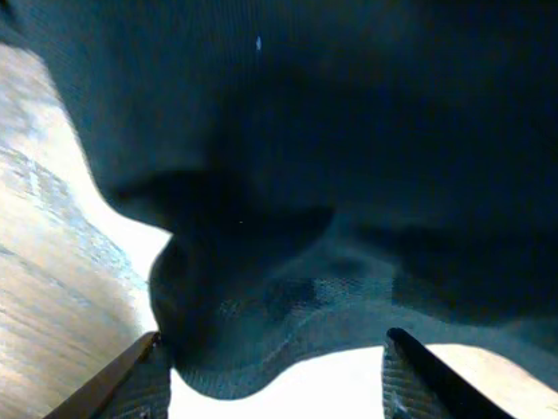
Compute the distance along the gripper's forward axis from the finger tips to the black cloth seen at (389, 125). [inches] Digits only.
1.0
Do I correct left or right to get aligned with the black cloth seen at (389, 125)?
right
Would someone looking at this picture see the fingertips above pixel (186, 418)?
yes
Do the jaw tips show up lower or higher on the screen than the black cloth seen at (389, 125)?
lower
